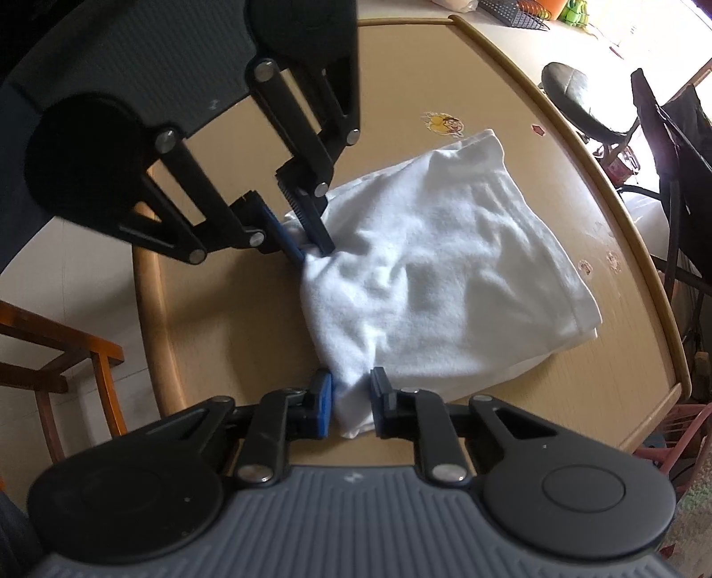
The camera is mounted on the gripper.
the tan worktop seen at 579,391 to the folded white cloth seen at 445,276 dist: 12.9cm
the cartoon sticker seen at 445,123 camera distance: 23.0cm
sensor-to-tan worktop seen at 579,391 distance: 17.5cm
depth of the folded white cloth seen at 445,276: 15.5cm
